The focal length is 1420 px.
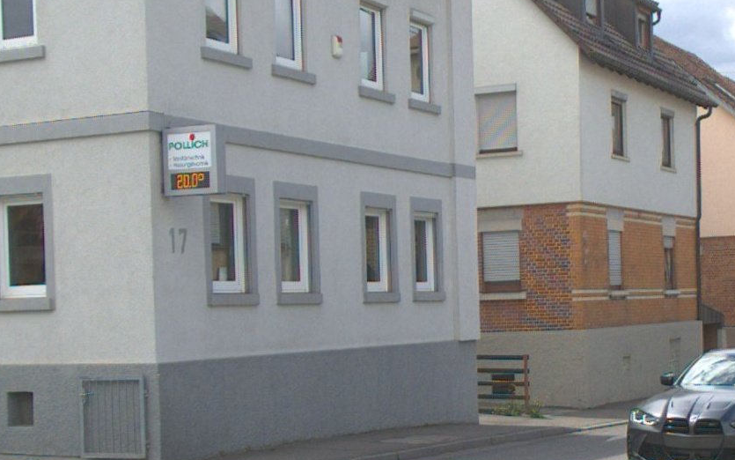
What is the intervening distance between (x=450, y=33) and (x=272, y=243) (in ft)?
22.5

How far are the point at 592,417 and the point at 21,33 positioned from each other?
42.8 feet

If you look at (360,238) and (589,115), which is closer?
(360,238)

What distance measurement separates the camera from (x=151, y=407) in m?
17.9

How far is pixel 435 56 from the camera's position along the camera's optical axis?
82.1ft

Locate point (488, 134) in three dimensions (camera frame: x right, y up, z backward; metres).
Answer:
(2.73, 2.05, -32.07)

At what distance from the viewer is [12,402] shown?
1909cm

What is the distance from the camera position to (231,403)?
1901 cm

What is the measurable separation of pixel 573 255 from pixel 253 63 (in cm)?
1276

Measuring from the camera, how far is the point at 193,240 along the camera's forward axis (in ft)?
61.5

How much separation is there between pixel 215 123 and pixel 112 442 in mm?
4205

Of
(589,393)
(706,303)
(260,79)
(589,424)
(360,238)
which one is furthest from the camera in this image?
(706,303)

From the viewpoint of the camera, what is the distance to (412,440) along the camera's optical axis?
21.1 metres

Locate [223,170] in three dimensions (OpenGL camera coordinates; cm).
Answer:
(-177, 69, -1785)

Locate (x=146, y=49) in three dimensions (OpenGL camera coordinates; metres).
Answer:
(-2.72, 2.10, -18.09)

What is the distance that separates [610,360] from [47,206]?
1633 centimetres

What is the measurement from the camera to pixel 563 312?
3099 centimetres

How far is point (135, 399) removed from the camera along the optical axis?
18.0m

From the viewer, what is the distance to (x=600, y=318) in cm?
3163

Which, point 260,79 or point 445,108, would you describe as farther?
point 445,108

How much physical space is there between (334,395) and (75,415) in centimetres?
430

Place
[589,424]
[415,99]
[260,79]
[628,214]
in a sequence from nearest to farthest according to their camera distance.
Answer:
[260,79] → [415,99] → [589,424] → [628,214]
